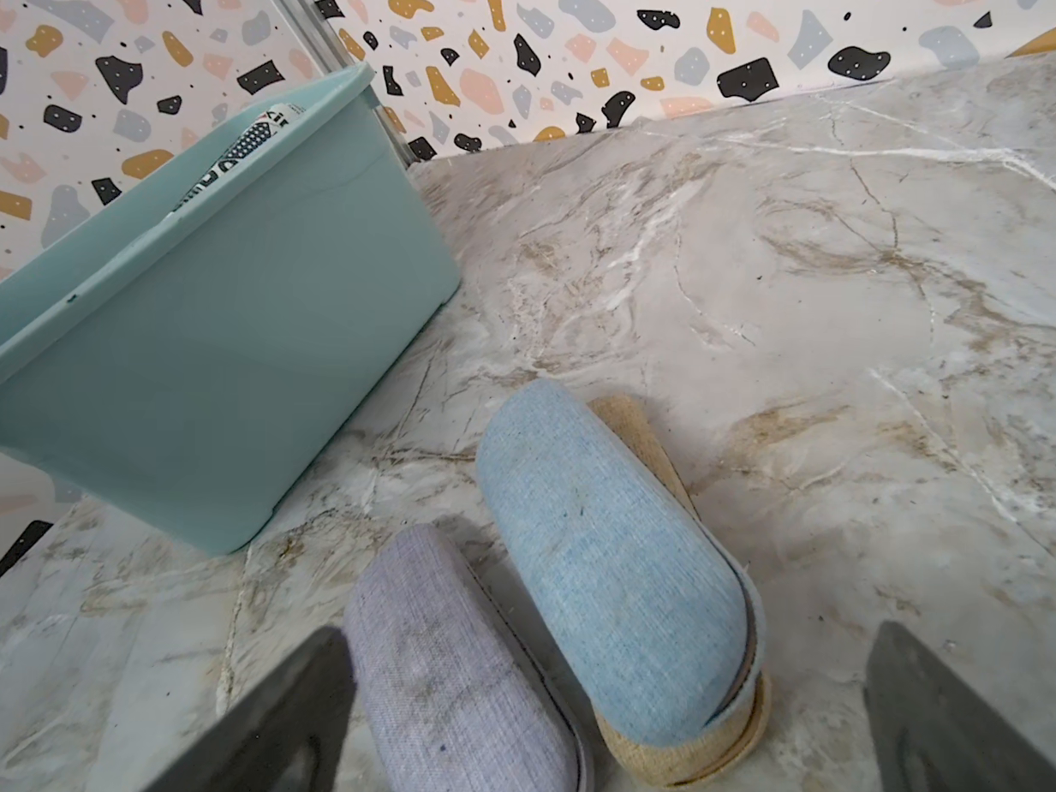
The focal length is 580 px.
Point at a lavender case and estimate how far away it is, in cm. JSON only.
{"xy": [457, 705], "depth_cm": 21.2}
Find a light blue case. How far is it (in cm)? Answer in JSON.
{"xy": [609, 556], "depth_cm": 19.5}
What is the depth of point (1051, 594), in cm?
19.3
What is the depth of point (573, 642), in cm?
18.8
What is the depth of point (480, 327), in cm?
45.0
